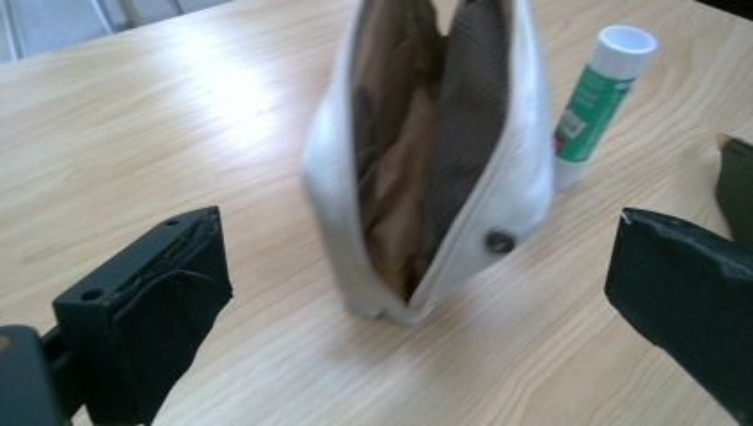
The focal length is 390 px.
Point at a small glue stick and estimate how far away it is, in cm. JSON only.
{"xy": [626, 45], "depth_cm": 18.0}
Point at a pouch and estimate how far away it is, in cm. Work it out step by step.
Pixel: (460, 158)
Edges: (304, 161), (551, 161)
Size in the image = 551 - 304 = 247 px
Physical size ≈ 8.4 cm
Distance from the camera = focal length · physical size / size in the image = 390 · 8.4 / 247 = 13.3 cm
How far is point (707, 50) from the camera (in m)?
0.359
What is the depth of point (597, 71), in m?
0.190
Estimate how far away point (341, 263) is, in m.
0.156
